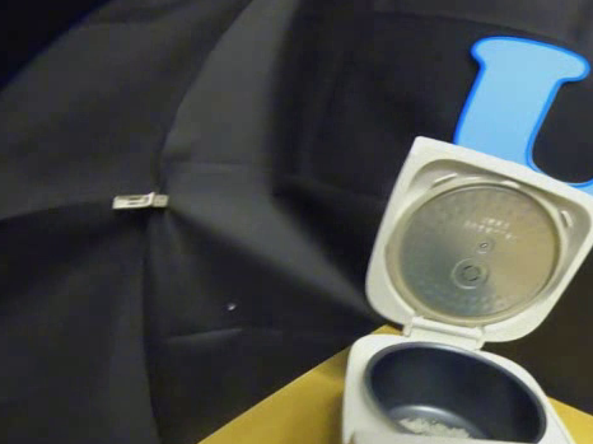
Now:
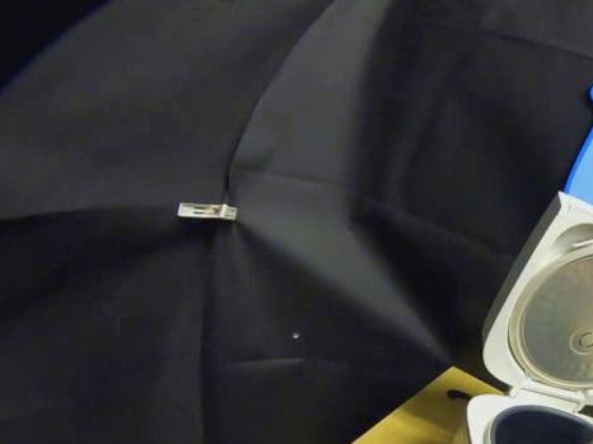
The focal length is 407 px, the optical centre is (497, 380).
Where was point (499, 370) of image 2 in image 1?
[388, 310]
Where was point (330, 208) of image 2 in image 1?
[251, 186]
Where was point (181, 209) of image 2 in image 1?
[116, 202]
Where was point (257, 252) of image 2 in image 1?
[189, 234]
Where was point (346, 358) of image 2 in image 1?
[279, 325]
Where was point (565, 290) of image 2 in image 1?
[435, 226]
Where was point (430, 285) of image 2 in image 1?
[346, 247]
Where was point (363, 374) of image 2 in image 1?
[298, 340]
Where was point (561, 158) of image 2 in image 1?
[449, 113]
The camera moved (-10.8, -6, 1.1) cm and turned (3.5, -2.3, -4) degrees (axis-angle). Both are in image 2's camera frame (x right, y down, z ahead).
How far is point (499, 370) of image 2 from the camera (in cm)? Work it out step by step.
Same point in image 1: (388, 310)
Lens distortion: too large to triangulate
Depth by eye ≈ 46.5 cm
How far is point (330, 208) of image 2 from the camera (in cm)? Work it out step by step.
Same point in image 1: (251, 186)
Lens distortion: too large to triangulate
Depth by eye ≈ 57.0 cm
